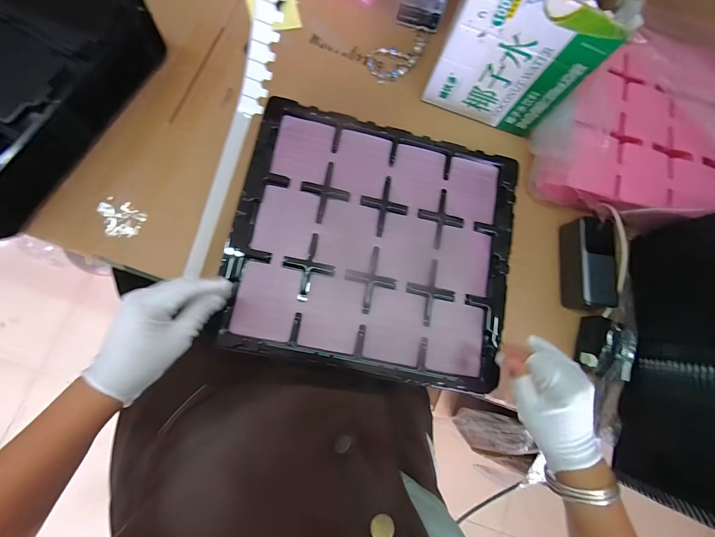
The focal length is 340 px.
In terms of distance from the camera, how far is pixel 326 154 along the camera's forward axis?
1.541ft

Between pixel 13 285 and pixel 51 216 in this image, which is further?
pixel 13 285

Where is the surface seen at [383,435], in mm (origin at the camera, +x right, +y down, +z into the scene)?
(24, 154, 313)

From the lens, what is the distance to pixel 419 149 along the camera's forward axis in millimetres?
486

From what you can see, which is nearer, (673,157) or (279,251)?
(279,251)

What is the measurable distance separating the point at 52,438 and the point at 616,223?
715mm

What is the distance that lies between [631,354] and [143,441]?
0.651 m

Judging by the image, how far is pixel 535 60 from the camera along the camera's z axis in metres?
0.427

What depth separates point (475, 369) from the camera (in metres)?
0.434

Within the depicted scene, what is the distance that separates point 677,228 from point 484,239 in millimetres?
335

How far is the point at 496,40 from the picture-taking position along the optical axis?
41.7cm

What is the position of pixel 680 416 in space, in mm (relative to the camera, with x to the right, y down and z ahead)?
(508, 233, 532)

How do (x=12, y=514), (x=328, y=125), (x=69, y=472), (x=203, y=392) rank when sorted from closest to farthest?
(x=12, y=514) < (x=69, y=472) < (x=203, y=392) < (x=328, y=125)

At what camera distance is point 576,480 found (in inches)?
13.62

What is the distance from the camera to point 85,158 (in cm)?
45.3

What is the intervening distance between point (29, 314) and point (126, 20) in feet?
3.644

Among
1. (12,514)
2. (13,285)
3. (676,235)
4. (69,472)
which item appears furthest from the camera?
(13,285)

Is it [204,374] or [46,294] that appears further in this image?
[46,294]

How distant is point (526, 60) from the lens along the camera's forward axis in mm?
432

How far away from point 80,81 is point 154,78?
0.104m

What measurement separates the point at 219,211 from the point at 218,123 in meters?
0.158

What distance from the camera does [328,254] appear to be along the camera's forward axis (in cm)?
44.6

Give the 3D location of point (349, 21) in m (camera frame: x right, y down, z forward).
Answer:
(-0.014, -0.396, 0.543)
